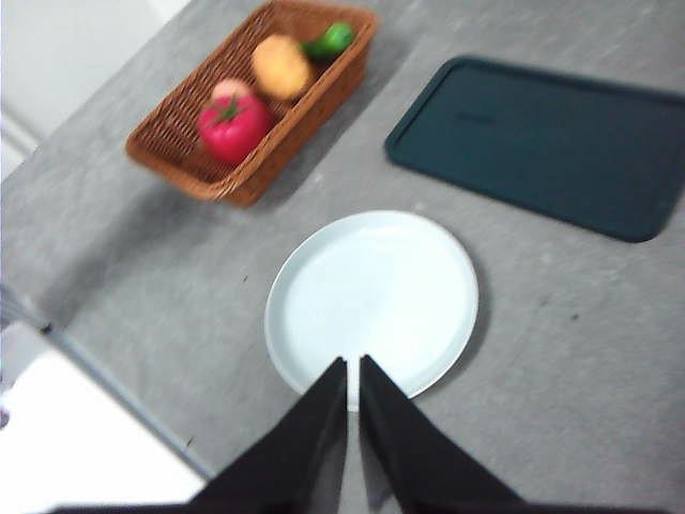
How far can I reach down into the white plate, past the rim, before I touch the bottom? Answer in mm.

13

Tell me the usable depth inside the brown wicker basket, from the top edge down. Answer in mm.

53

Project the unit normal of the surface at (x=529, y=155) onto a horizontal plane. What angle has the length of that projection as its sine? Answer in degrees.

1

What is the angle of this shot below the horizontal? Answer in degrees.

53

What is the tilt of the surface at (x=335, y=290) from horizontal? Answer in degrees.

1

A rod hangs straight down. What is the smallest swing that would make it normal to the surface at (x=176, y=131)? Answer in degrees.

77

